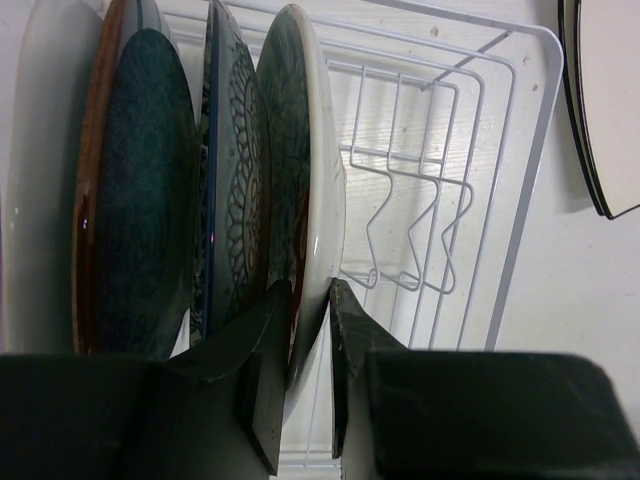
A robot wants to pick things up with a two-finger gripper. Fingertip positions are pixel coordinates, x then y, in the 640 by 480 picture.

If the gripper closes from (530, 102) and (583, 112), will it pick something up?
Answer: No

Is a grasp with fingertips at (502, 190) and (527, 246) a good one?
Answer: Yes

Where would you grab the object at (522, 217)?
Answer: [[501, 221], [528, 224]]

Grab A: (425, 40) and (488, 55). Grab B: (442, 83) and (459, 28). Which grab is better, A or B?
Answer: B

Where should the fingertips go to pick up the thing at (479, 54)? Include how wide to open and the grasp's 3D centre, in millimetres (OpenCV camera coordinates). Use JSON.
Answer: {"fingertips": [[446, 77], [455, 36]], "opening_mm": 32, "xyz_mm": [106, -156, 322]}

